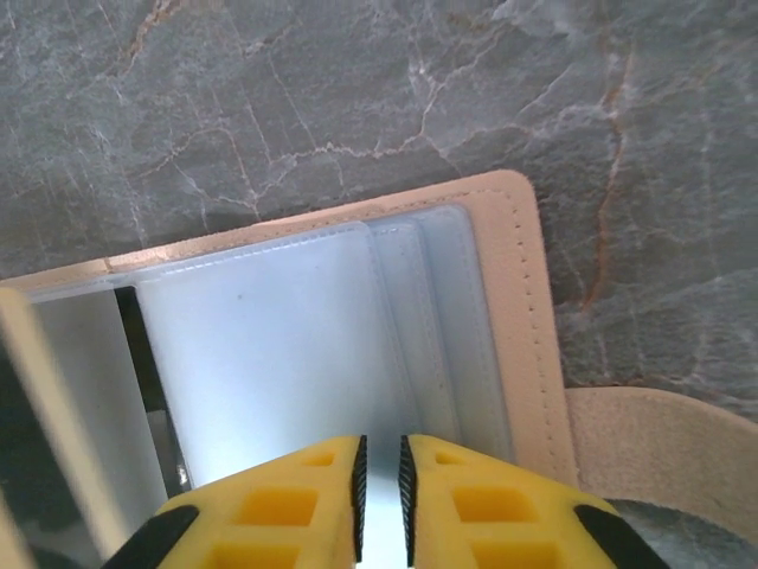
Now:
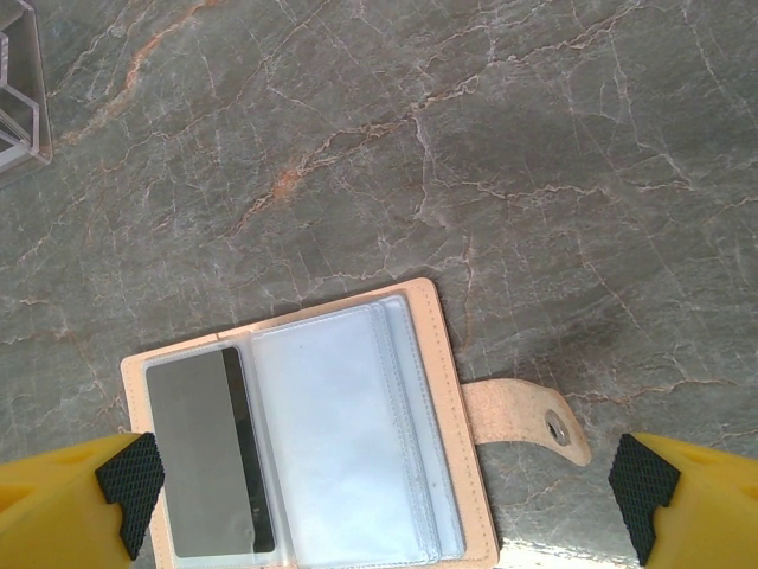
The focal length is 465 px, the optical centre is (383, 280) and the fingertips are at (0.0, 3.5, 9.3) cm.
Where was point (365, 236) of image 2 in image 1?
[382, 64]
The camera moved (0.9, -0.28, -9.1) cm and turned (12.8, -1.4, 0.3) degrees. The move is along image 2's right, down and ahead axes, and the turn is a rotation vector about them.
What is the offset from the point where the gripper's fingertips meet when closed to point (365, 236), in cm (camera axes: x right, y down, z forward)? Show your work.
Same point in image 1: (382, 64)
Lens distortion: small
Without the rotation = (382, 64) rotated by (-12.8, 1.4, -0.3) degrees = (392, 180)
Shift in y = 180 - 236 = -56 px
Pixels from centre = 180 - 280 = -100 px
Depth = (focal length × move down - pixels from centre × move ahead) / shift = (465 × (-0.28) - (-100) × (-9.1)) / (-56) = (-130.2 - 910) / (-56) = -1040.2 / (-56) = 18.6 cm
Right of the camera = (x - centre x) × depth / focal length = (365 - 383) × 18.6 / 465 = -0.7 cm
Down from the camera = (y - centre y) × depth / focal length = (236 - 280) × 18.6 / 465 = -1.8 cm
From the fingertips = (right, down, depth) - fingertips = (-0.7, -1.8, 18.6) - (0.0, 3.5, 9.3) = (-0.7, -5.3, 9.3) cm
Would the fingertips close on that exact spot? no
